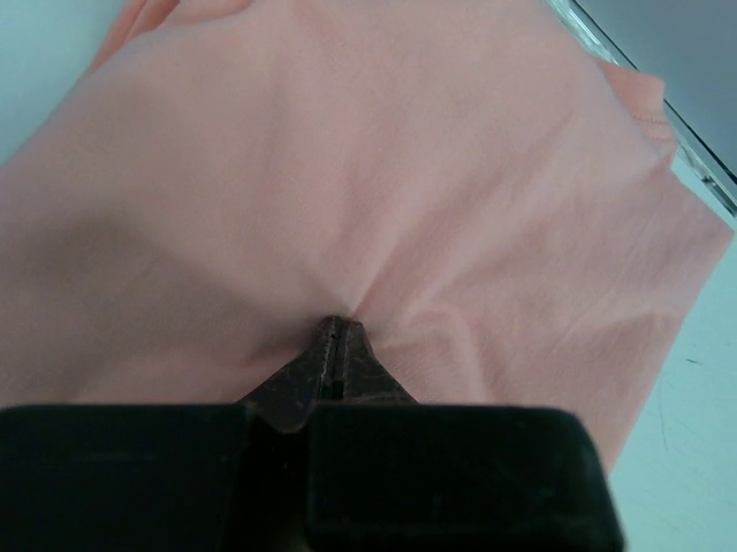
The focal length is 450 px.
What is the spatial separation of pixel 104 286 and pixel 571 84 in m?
0.19

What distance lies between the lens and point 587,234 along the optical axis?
0.19 metres

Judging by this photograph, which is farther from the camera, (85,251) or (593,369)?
(593,369)

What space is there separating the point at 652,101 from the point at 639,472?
17.5 cm

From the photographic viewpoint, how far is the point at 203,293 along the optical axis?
0.455ft

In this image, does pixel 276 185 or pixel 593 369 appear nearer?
pixel 276 185

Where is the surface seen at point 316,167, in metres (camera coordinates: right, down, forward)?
(-0.015, -0.038, 0.151)

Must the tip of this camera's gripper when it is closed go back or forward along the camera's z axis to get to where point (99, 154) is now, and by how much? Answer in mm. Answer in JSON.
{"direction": "back", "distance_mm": 20}

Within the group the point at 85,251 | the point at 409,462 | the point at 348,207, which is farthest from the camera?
the point at 348,207

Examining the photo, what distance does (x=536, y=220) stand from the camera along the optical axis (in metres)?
0.18

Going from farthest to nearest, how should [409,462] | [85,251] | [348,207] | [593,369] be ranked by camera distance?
[593,369] > [348,207] > [85,251] > [409,462]

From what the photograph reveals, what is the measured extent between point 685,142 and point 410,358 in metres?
0.20

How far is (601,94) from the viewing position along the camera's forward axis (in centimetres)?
18.6

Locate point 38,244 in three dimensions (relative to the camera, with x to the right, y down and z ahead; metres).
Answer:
(-0.090, -0.010, 0.126)

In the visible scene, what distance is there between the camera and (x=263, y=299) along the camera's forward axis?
0.14 metres

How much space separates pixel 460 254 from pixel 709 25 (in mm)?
163

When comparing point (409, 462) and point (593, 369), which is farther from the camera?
point (593, 369)

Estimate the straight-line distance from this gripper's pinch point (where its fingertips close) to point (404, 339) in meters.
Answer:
0.02

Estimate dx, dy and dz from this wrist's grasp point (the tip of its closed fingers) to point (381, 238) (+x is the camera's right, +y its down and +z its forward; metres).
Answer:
(0.013, -0.031, 0.006)

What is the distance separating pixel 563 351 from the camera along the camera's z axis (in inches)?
7.04

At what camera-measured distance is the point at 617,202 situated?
193 millimetres

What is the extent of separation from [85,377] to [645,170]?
0.755 feet

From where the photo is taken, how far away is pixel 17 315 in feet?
0.41

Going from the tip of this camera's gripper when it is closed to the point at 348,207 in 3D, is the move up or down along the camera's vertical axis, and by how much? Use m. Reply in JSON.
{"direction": "up", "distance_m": 0.041}

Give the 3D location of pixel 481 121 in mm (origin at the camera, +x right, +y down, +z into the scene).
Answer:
(46, -60, 170)

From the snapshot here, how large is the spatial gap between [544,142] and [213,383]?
0.15 m

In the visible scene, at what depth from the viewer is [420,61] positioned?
16.4 centimetres
